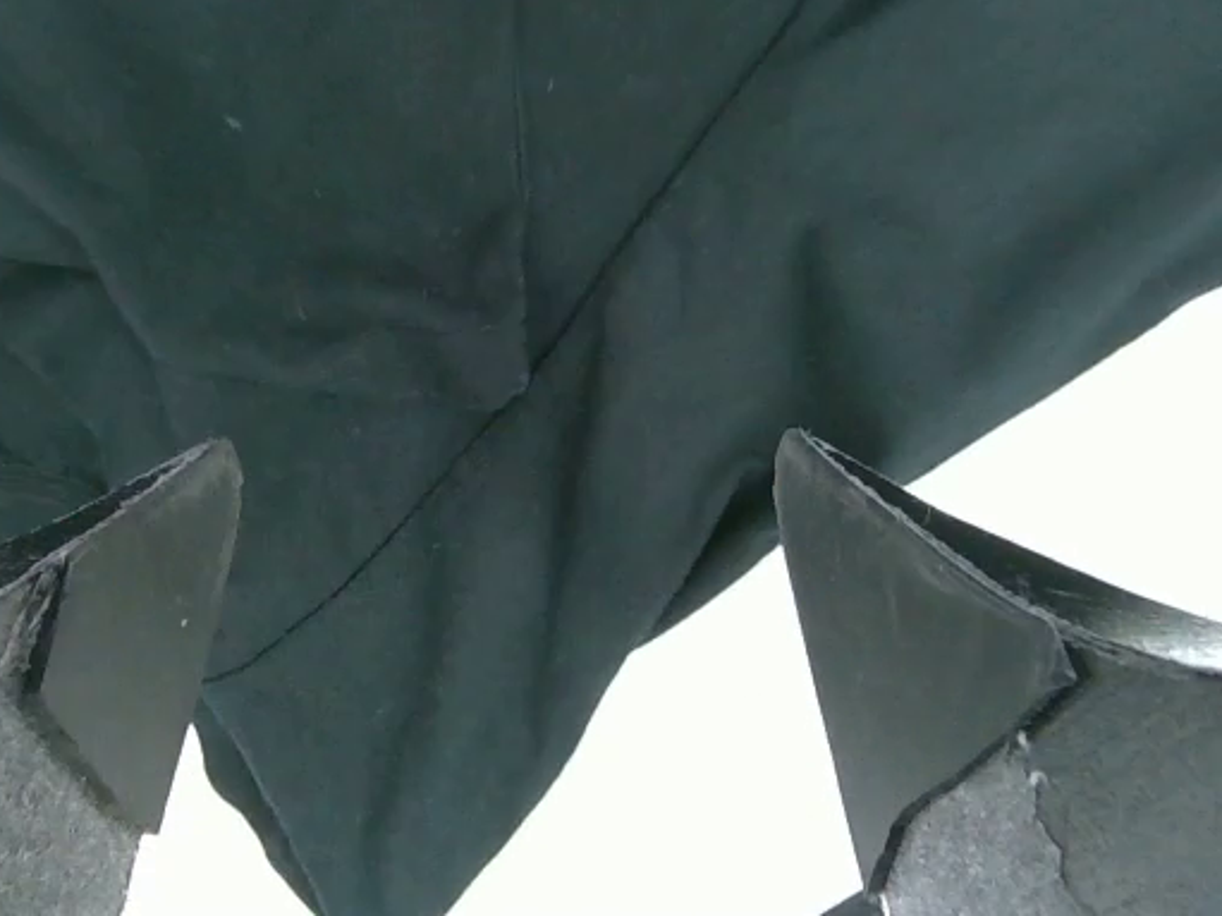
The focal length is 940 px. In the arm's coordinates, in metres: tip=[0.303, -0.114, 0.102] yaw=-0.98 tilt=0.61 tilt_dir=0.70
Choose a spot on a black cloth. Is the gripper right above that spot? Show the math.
Black cloth: pixel (491, 149)
Where the gripper would land: (529, 347)
Error right in the image ≈ -0.008 m
Error up in the image ≈ 0.044 m
Image right, in the arm's axes = (cos(yaw), sin(yaw)) = (cos(-0.98), sin(-0.98)) = (0.557, -0.830)
Image up, in the arm's axes = (-sin(yaw), cos(yaw)) = (0.830, 0.557)
Move = error right · image right + error up · image up = -0.008 · (0.557, -0.830) + 0.044 · (0.830, 0.557) = (0.032, 0.031) m
Goal = tip + move = (0.303, -0.114) + (0.032, 0.031) = (0.335, -0.083) m
Length of the move = √(0.032² + 0.031²) = 0.045 m
Lined up (within 0.02 m)? 0.045 ≥ 0.02, so no
